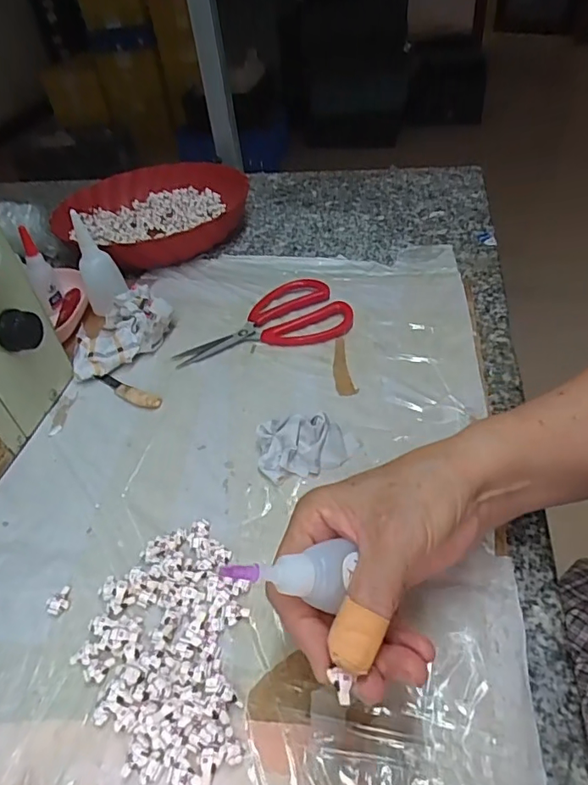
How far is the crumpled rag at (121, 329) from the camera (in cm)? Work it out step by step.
Edge pixels: (76, 379), (165, 301)
Real size ≈ 11.0 cm
Apparent size = √((165 − 76)² + (379 − 301)²) = 118 px
Focal length ≈ 520 px
Depth = focal length × real size ÷ apparent size = 520 × 11.0 ÷ 118 = 48.5 cm
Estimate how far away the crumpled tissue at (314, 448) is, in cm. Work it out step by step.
Edge pixels: (257, 462), (359, 443)
Real size ≈ 7.3 cm
Apparent size = √((359 − 257)² + (462 − 443)²) = 104 px
Depth = focal length × real size ÷ apparent size = 520 × 7.3 ÷ 104 = 36.5 cm
